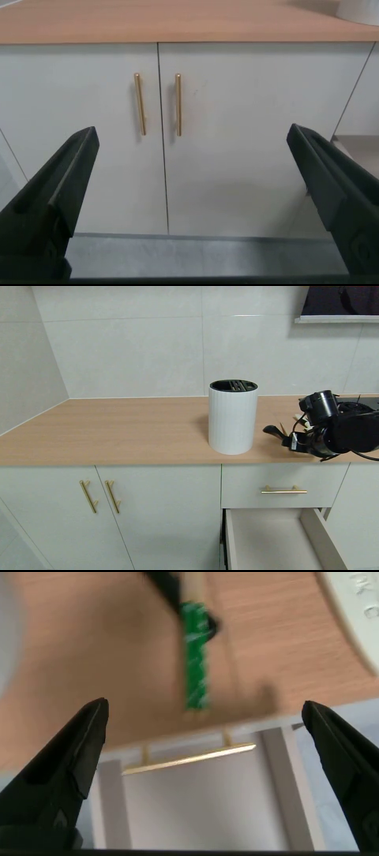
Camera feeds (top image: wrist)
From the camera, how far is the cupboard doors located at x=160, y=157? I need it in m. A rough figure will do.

Roughly 0.66 metres.

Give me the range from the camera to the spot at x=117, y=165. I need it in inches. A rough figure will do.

Roughly 27 inches.

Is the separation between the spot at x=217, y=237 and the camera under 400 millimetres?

Nope.

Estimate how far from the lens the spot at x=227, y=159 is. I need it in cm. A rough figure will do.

Roughly 67 centimetres.

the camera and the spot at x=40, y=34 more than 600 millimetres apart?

Nope.

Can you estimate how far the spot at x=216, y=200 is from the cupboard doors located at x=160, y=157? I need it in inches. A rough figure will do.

Roughly 9 inches.

